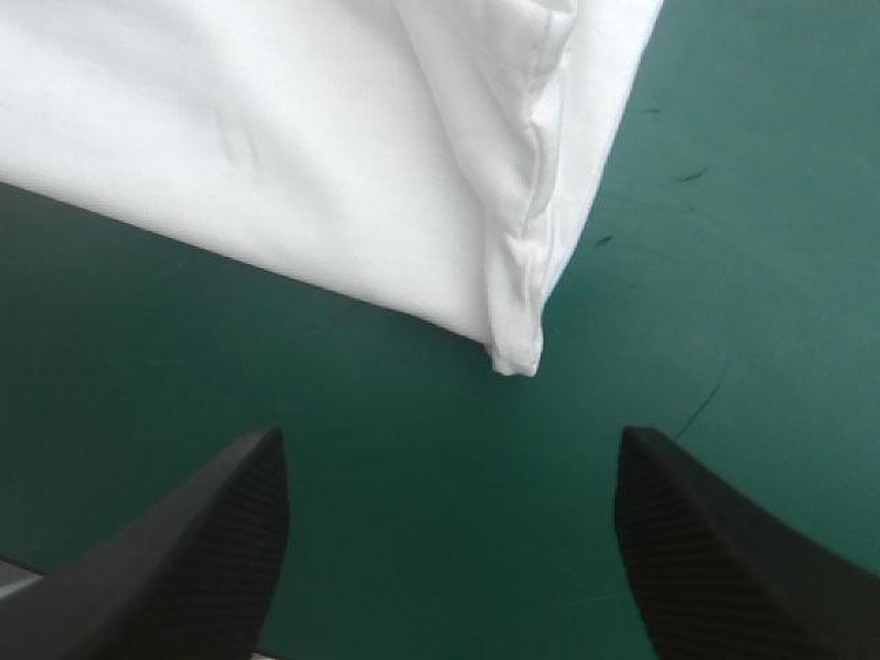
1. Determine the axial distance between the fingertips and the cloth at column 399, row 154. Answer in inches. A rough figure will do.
Something like 5 inches.
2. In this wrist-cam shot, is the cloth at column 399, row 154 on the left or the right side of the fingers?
I'd say left.
